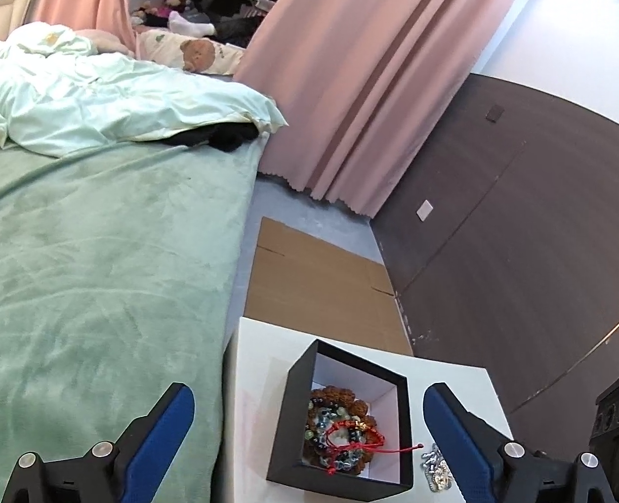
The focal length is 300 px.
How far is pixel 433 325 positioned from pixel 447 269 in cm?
23.2

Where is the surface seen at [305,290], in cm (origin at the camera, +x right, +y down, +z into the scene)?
(-1.5, 14.5, 112.3)

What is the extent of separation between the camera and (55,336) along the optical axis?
18.4cm

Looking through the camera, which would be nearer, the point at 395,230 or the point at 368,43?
the point at 368,43

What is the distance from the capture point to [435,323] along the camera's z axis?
107.7 cm

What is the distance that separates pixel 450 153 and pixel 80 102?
1.483 meters

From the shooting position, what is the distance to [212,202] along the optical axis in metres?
0.463

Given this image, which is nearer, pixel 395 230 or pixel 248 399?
pixel 248 399

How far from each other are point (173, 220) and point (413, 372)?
1.256 feet

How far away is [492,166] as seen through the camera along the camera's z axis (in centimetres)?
105.9

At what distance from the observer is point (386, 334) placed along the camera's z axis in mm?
1140

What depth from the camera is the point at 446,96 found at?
1.396 m

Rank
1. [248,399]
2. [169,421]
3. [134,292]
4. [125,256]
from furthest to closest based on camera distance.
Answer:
[125,256], [134,292], [248,399], [169,421]

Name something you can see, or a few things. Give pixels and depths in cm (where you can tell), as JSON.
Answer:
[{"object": "green blanket", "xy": [57, 302], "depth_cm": 20.8}, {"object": "red cord bracelet", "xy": [355, 439]}, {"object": "pink curtain", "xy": [353, 80], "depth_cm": 132.5}, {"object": "dark wall", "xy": [551, 228], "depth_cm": 73.2}, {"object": "open black box", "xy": [285, 431], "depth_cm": 20.5}]

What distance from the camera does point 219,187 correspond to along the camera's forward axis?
51.3 cm

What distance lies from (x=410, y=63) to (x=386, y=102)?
254 mm

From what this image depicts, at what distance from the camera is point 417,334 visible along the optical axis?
3.751ft

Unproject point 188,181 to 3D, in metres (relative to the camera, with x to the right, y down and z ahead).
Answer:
(-0.202, -0.124, 0.479)
